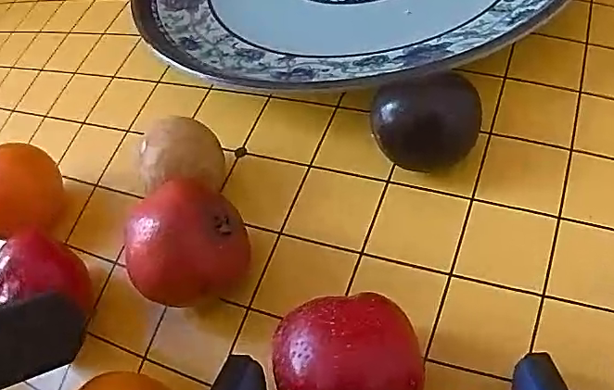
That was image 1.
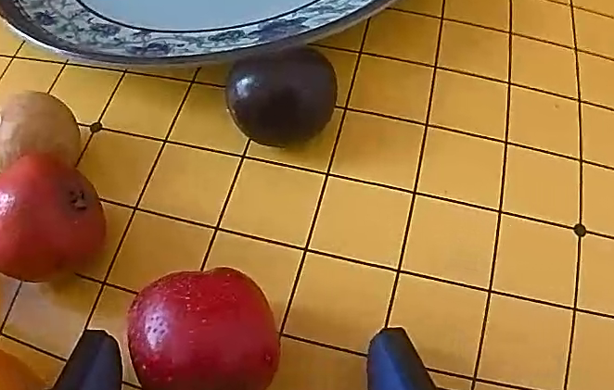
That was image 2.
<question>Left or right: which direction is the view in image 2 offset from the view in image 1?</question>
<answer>right</answer>
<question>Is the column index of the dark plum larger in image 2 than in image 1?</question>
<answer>no</answer>
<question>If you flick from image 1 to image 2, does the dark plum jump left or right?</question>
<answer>left</answer>
